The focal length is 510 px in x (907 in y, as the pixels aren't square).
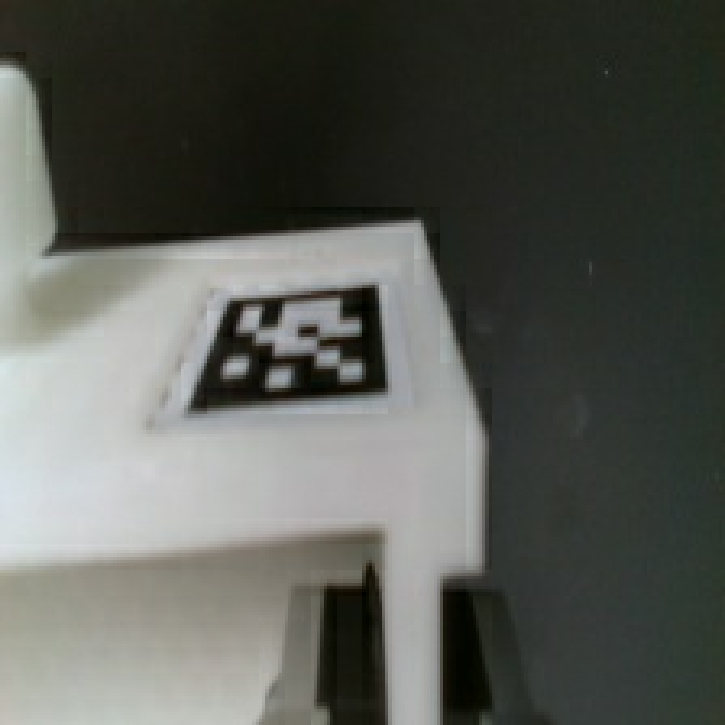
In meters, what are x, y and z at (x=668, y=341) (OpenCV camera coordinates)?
(0.084, -0.002, 0.144)

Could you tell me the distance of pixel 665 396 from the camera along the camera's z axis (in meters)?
0.148

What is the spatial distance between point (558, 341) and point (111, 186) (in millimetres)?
119

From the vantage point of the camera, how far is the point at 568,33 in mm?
123

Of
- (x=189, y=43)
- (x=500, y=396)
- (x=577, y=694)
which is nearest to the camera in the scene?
(x=189, y=43)

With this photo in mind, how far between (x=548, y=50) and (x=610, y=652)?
11.5 centimetres

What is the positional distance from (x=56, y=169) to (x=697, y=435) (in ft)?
0.587

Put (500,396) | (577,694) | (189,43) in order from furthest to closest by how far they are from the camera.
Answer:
(577,694) > (500,396) > (189,43)

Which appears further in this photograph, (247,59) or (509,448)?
(509,448)

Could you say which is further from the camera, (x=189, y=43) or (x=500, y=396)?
(x=500, y=396)

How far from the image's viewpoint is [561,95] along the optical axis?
12.6 cm

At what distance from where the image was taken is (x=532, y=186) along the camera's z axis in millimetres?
132

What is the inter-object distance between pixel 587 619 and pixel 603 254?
0.072m

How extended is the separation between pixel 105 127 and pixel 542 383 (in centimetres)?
12.0

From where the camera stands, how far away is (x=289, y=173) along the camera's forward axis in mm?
127

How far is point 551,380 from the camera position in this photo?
0.145 m

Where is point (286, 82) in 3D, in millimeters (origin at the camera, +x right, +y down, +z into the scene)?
(-19, -37, 122)

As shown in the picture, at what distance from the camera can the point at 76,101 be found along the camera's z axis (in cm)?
12.1

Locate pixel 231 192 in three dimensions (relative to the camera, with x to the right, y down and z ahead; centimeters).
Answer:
(-3.4, -2.3, 12.8)

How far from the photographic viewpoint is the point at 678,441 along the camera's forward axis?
0.497 feet

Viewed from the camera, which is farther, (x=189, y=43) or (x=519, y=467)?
(x=519, y=467)

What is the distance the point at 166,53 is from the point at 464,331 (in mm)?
84

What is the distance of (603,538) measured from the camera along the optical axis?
6.30 inches
